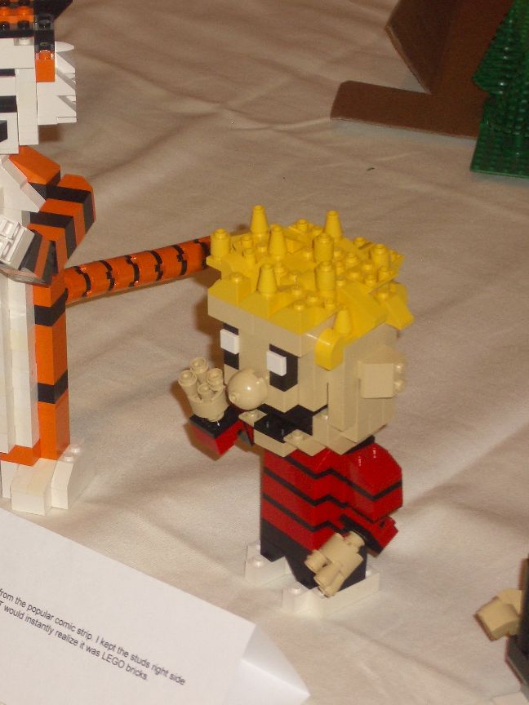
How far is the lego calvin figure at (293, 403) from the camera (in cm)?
97.6
